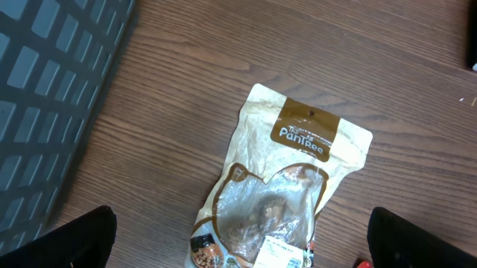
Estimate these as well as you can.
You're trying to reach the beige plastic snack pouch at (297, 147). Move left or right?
Right.
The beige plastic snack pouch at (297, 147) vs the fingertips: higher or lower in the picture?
Higher.
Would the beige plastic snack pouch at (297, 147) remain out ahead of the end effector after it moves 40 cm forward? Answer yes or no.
No.
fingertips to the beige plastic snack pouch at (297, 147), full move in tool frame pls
6.4 cm to the right, 5.9 cm down, 16.4 cm forward.
